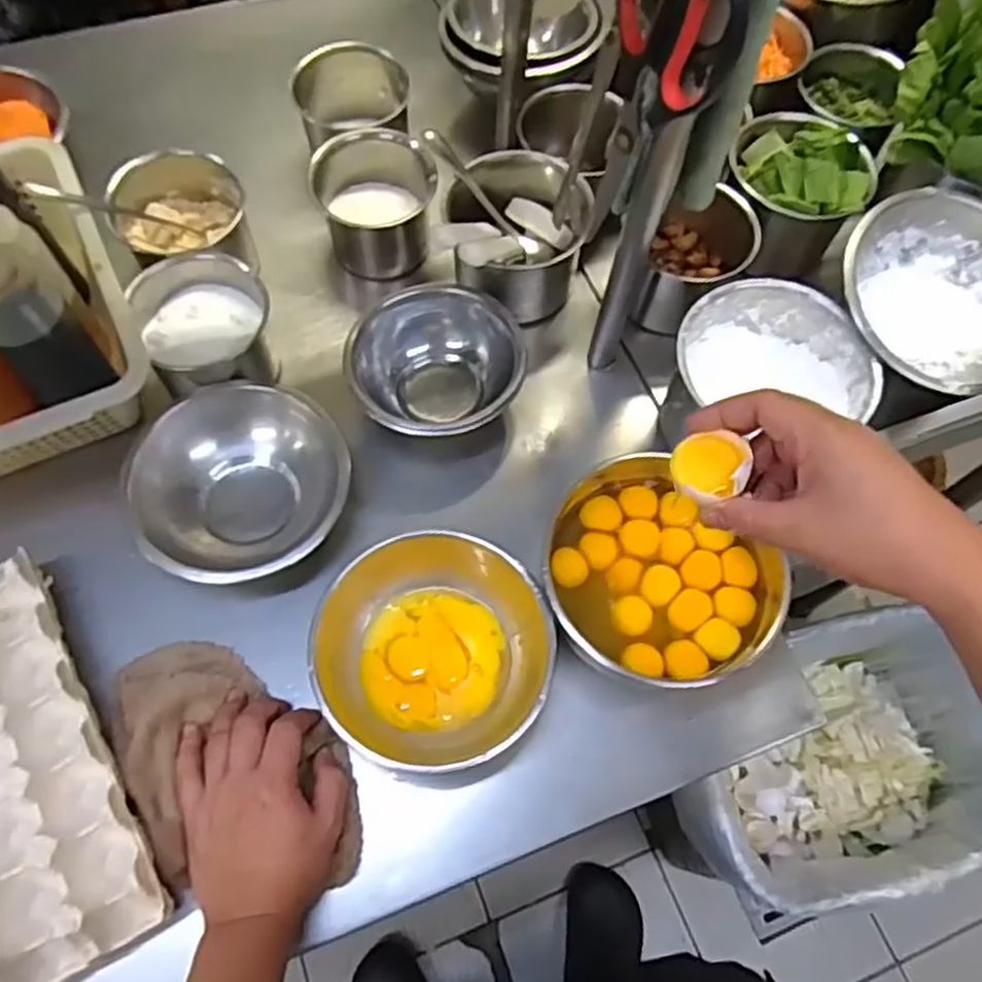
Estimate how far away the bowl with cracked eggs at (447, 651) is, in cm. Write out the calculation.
Opposite edges: (309, 651), (556, 651)
Real size ≈ 18.2 cm
Apparent size = 556 − 309 = 247 px
Focal length ≈ 750 px
Distance from the camera = focal length × real size ÷ apparent size = 750 × 18.2 ÷ 247 = 55.3 cm
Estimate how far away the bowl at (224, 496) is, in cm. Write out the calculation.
Opposite edges: (124, 483), (351, 483)
Real size ≈ 18.6 cm
Apparent size = 351 − 124 = 227 px
Distance from the camera = focal length × real size ÷ apparent size = 750 × 18.6 ÷ 227 = 61.5 cm
